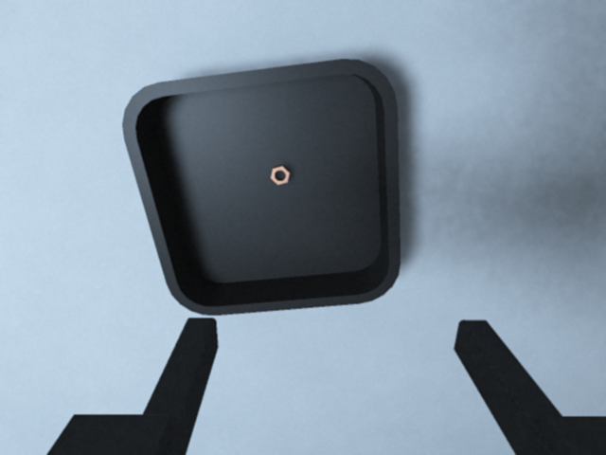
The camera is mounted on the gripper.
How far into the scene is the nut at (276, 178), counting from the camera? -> 217 mm
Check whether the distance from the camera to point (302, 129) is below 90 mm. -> no
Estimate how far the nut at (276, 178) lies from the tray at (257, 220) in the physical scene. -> 31 mm
